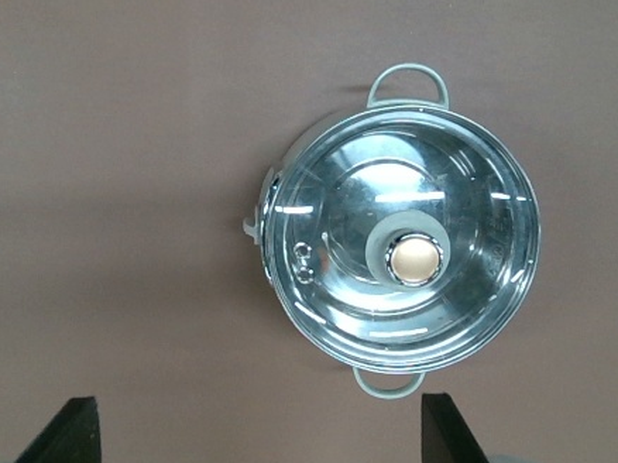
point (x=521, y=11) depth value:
0.566 m
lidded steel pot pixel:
(x=402, y=239)
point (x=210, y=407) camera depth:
0.637 m
